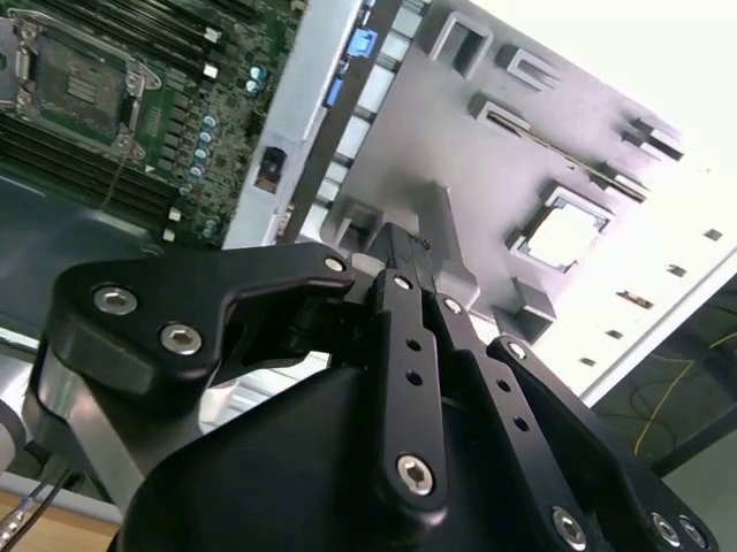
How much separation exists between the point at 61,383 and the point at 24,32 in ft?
1.114

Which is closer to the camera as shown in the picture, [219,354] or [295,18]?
[219,354]

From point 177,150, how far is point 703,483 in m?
2.088

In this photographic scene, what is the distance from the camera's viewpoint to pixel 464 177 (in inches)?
13.96

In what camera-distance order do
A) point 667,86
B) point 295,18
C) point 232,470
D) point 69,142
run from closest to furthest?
point 232,470 → point 295,18 → point 667,86 → point 69,142

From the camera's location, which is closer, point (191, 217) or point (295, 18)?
point (295, 18)

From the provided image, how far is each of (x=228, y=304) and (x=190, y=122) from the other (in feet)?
0.948

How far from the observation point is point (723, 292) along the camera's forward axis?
4.298 ft

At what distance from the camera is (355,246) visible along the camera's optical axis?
1.178 feet

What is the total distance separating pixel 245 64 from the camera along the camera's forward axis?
12.17 inches

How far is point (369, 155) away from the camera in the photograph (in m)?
0.351

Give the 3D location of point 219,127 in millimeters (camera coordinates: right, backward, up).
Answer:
(-108, -332, 107)

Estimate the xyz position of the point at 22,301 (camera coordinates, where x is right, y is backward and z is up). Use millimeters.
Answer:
(-210, -274, -18)

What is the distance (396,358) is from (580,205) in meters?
0.317

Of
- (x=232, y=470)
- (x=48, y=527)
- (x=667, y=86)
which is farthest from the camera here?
(x=48, y=527)

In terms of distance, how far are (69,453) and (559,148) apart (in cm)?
34.7

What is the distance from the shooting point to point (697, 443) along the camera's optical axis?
1663mm

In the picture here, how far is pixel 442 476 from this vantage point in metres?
0.066

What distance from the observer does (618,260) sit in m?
0.393

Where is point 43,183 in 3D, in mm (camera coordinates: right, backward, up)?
(-258, -360, 71)

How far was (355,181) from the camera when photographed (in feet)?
1.188

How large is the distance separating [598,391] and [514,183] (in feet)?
0.852

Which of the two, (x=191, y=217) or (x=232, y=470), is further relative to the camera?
(x=191, y=217)
